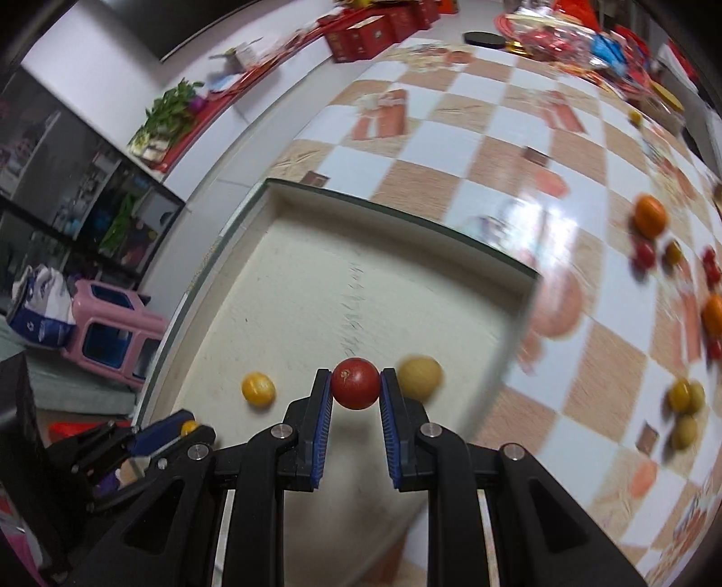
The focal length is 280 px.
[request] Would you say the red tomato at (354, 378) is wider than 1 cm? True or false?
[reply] True
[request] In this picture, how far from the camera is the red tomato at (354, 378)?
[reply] 109 mm
